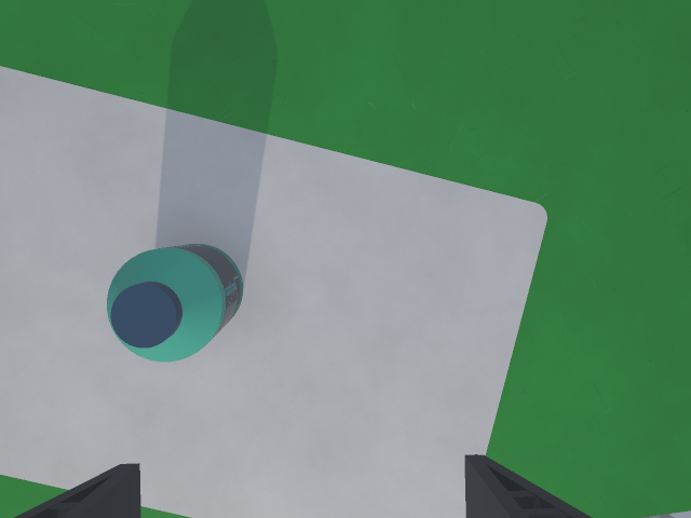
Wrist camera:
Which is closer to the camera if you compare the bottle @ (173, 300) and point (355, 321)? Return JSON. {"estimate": "bottle @ (173, 300)"}
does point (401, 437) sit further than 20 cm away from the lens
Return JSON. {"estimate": true}
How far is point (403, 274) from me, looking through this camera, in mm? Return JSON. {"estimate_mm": 430}
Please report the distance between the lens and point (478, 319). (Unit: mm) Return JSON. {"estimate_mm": 433}
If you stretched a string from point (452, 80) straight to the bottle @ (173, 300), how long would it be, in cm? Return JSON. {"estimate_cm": 24.0}
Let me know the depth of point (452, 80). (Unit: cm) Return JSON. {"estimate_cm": 42.4}
